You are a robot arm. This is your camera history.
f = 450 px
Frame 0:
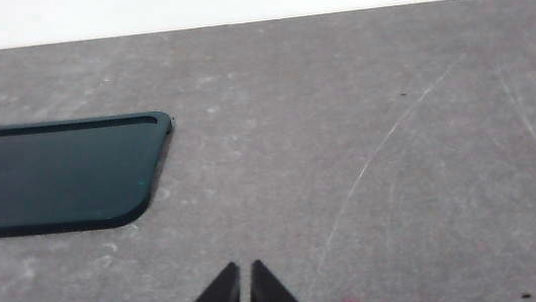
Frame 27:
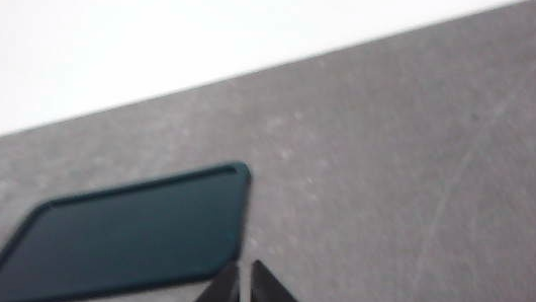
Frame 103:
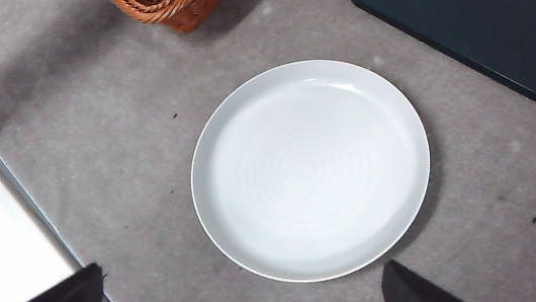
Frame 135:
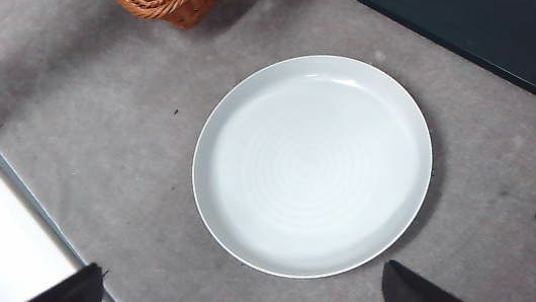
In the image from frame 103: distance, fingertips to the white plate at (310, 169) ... 0.251 metres
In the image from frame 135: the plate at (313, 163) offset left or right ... right by 0.056 metres
